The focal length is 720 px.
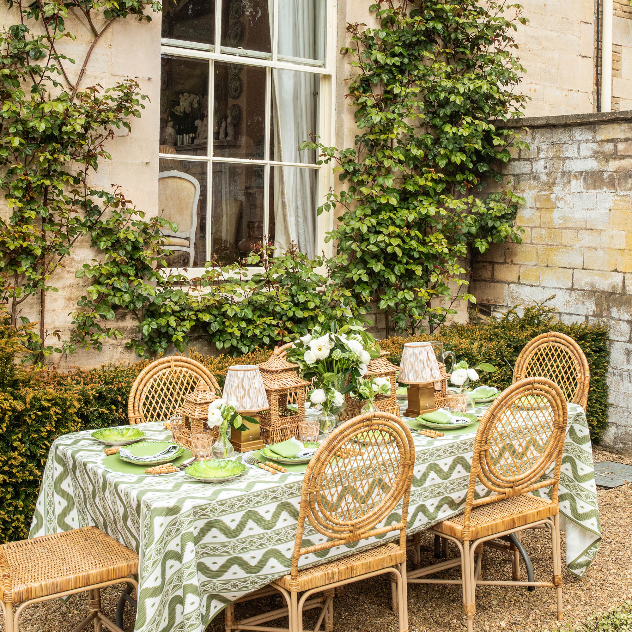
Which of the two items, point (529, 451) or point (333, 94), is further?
point (333, 94)

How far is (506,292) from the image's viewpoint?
634 cm

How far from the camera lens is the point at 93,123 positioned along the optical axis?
14.4ft

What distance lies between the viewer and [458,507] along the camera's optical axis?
3004 millimetres

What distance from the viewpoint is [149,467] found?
2.60 meters

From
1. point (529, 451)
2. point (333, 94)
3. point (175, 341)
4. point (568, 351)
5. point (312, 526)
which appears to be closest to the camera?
point (312, 526)

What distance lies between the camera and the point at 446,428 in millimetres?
3092

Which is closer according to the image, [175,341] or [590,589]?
[590,589]

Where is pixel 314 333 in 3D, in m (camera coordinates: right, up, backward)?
(-0.01, -0.07, -2.93)

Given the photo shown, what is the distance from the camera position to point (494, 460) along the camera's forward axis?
291cm

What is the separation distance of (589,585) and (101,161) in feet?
12.1

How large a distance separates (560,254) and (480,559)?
3.27 m

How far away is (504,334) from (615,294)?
909 mm

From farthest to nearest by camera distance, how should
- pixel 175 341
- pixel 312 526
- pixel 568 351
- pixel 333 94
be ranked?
pixel 333 94 > pixel 175 341 > pixel 568 351 > pixel 312 526

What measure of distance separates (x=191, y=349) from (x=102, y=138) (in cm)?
145

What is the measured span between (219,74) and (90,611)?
3.66 metres

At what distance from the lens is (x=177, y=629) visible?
227cm

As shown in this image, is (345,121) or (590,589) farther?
(345,121)

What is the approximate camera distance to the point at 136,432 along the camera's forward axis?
116 inches

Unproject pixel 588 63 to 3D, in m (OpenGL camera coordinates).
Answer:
(2.86, 2.65, -7.54)

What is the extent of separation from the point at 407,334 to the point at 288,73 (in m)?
2.32

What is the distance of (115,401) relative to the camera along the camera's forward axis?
3.74 m

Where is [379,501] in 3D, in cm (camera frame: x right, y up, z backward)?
(23, -67, -259)
